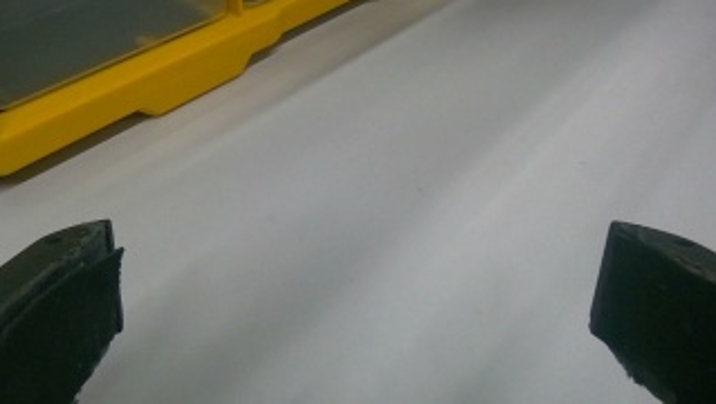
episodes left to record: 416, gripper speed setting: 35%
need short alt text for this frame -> Open gripper over a bare white surface
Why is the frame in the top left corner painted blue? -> The frame in the top left corner is yellow, not blue.
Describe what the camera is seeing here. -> Two dark gripper fingers are spread apart above a mostly empty white surface, with part of a yellow-framed object with a grey panel at the upper left.
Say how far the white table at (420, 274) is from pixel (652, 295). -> 100 millimetres.
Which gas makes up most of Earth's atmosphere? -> Nitrogen
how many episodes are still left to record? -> 416 episodes
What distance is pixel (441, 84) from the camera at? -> 253 millimetres.
